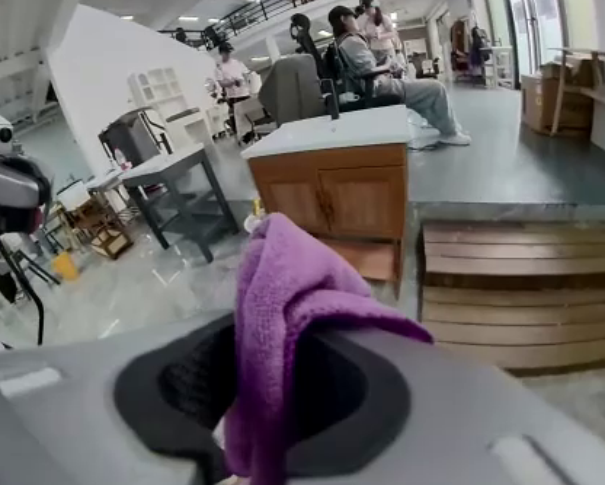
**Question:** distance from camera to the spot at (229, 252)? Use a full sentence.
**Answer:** The spot at (229, 252) sits 1.643 meters from the camera.

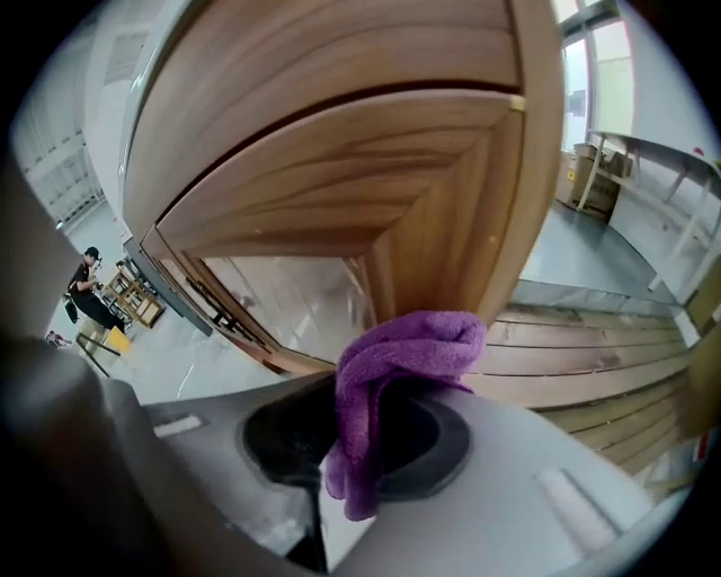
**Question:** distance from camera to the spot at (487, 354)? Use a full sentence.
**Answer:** The spot at (487, 354) sits 0.419 meters from the camera.

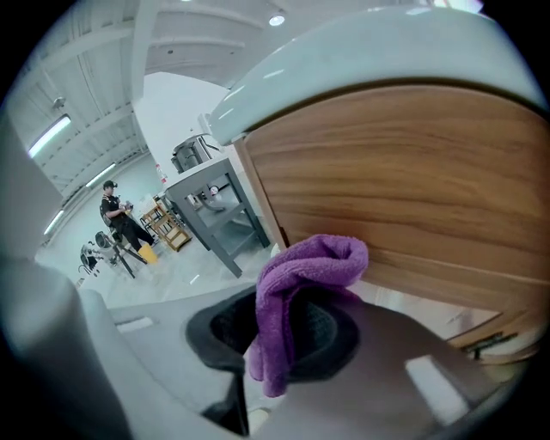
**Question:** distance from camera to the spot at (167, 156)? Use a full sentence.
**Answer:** The spot at (167, 156) sits 1.973 meters from the camera.

